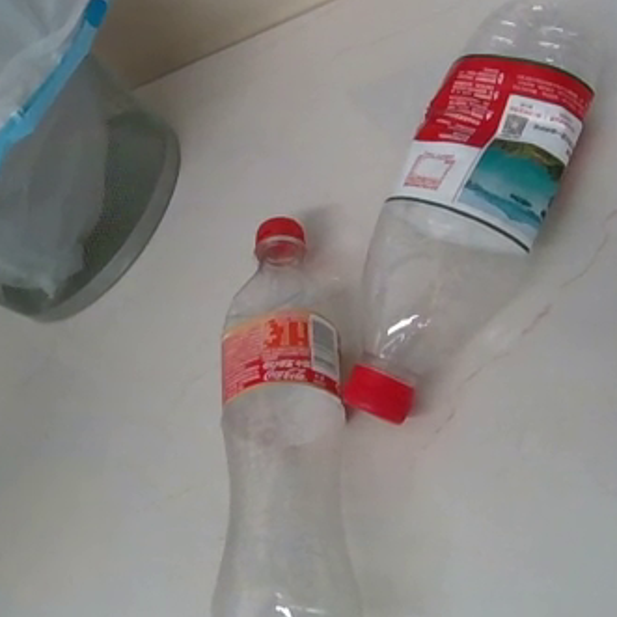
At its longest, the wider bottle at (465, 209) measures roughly 22.3 cm.
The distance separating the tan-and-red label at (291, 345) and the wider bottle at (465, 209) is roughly 10.5 cm.
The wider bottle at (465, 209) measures 7.0 cm across.
